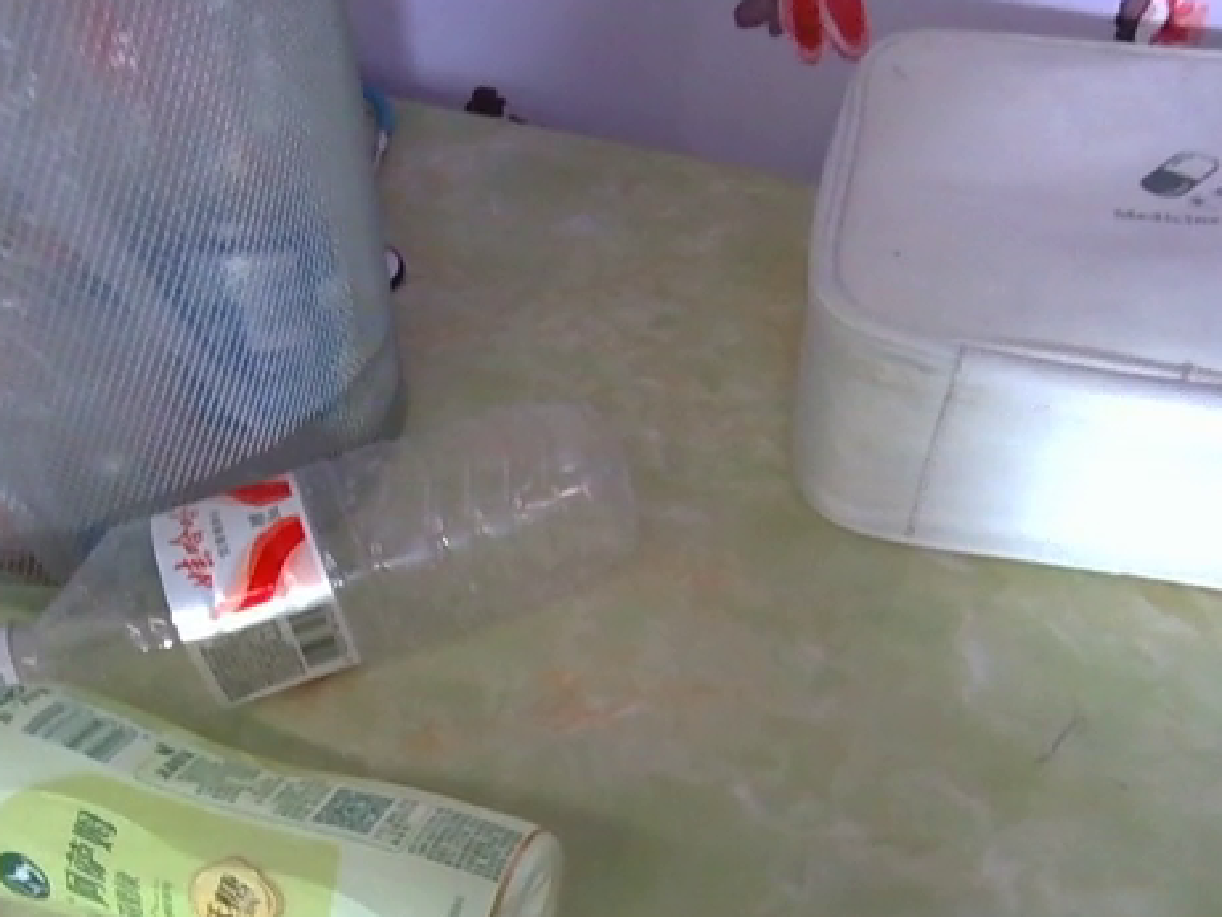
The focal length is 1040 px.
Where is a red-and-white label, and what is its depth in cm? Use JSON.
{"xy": [242, 568], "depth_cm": 32.5}
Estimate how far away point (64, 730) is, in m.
0.29
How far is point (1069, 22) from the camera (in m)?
0.47
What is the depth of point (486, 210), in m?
0.55
